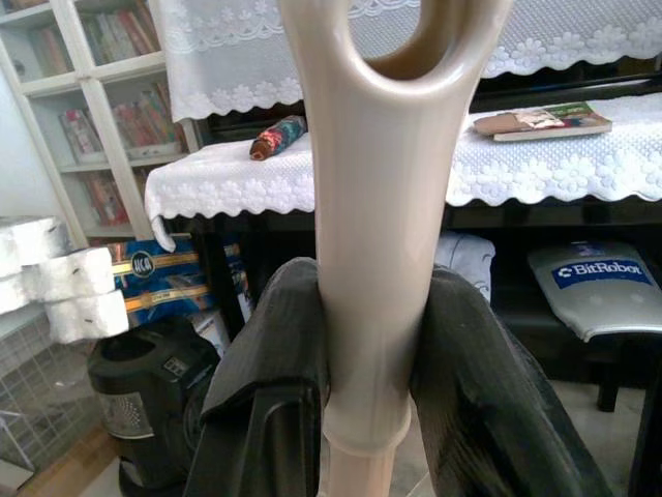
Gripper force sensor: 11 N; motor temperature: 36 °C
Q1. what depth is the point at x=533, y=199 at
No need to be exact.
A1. 66 cm

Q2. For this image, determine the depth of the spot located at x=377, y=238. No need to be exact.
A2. 7 cm

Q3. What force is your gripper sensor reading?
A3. 11 N

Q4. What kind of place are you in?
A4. I'm indoors in a room with books on shelves and a dark piece of furniture draped with white cloths.

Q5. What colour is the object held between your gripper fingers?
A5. The object between my gripper fingers is beige.

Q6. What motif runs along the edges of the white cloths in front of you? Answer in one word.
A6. Flowers

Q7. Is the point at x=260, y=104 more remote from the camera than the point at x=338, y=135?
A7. yes

